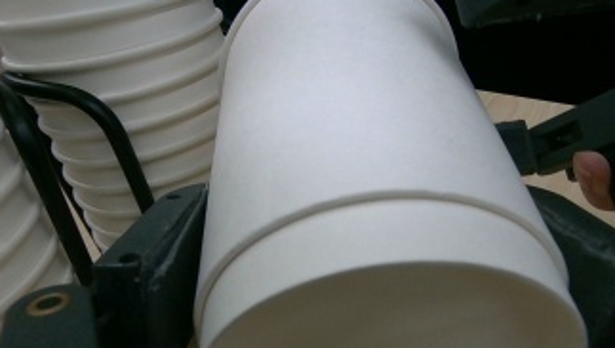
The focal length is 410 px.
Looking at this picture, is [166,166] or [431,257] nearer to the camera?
[431,257]

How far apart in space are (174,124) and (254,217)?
11.2 cm

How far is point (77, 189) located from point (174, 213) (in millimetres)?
123

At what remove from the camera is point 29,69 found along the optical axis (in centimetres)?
14.6

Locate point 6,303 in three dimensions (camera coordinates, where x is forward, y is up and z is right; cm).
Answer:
(12.5, -3.8, -8.9)

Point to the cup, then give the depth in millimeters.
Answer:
[368,198], 57 millimeters

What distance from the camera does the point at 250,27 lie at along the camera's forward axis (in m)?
0.109

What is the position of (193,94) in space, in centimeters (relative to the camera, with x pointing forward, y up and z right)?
(16.3, 3.1, -4.4)

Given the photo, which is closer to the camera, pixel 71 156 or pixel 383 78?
pixel 383 78

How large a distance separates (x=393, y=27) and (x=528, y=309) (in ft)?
0.204

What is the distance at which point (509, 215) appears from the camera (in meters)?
0.060

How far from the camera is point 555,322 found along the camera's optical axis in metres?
0.060

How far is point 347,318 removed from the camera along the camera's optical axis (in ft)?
0.196

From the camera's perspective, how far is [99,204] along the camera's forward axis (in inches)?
6.99

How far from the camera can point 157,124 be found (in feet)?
0.517

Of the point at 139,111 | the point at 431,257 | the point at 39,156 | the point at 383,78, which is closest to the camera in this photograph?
the point at 431,257

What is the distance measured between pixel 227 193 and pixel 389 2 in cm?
6.2

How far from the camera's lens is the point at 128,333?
0.227 ft
